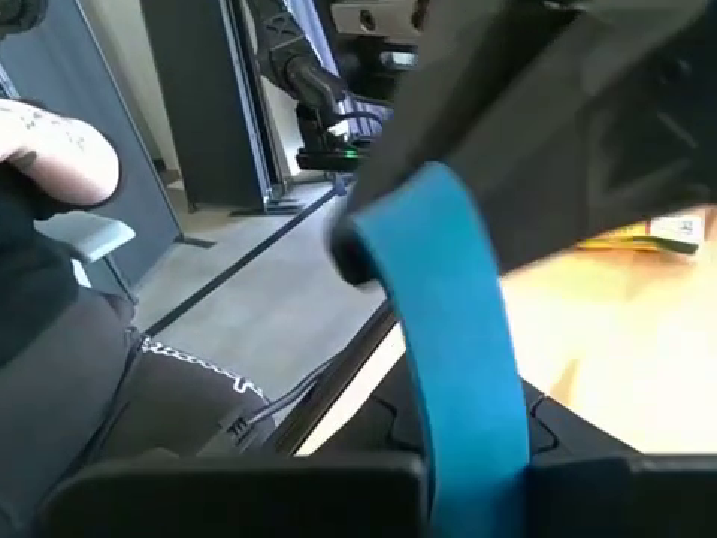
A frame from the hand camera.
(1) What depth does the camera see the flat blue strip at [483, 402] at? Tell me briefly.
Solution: The flat blue strip at [483, 402] sits 5.8 cm from the camera.
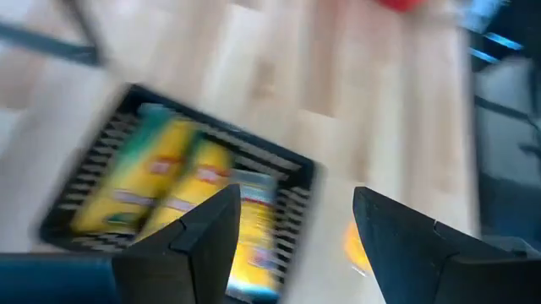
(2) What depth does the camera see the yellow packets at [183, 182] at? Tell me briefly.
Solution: The yellow packets at [183, 182] sits 19.5 cm from the camera.
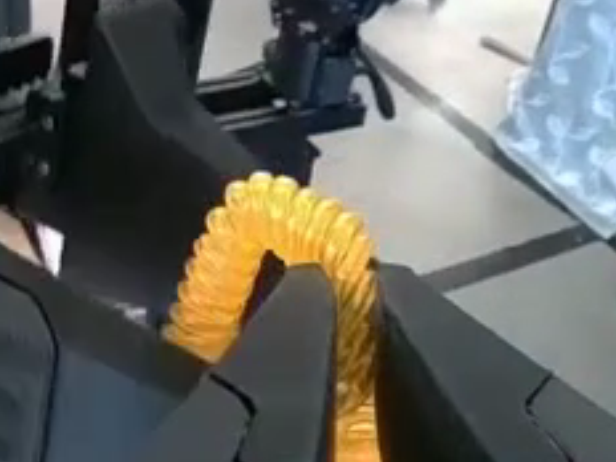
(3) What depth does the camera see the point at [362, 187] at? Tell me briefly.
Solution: The point at [362, 187] sits 216.1 cm from the camera.
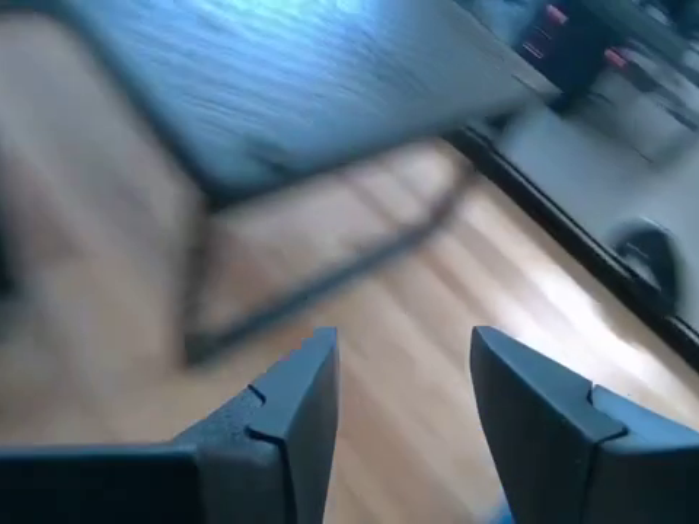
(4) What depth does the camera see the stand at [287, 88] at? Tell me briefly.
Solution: The stand at [287, 88] sits 17.9 cm from the camera.
